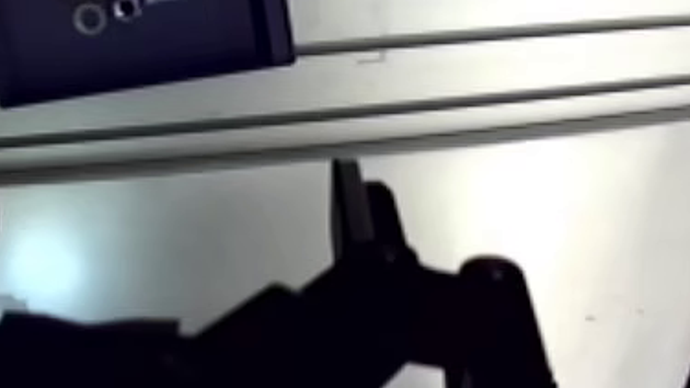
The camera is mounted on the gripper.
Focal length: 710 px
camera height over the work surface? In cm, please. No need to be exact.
47
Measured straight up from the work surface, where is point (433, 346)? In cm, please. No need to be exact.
37
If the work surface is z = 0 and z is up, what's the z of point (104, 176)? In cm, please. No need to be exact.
0
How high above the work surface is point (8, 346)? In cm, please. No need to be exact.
39
